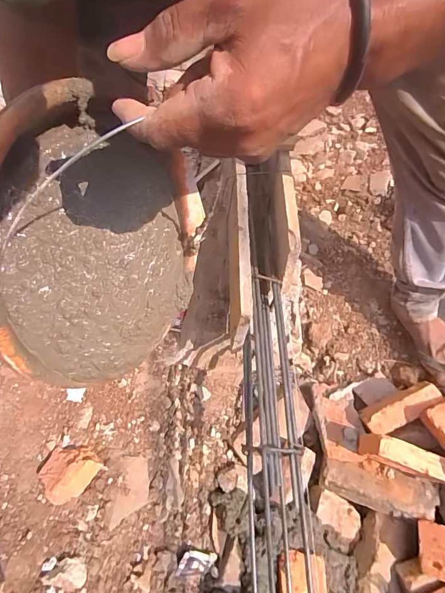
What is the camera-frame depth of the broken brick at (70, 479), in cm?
56.8
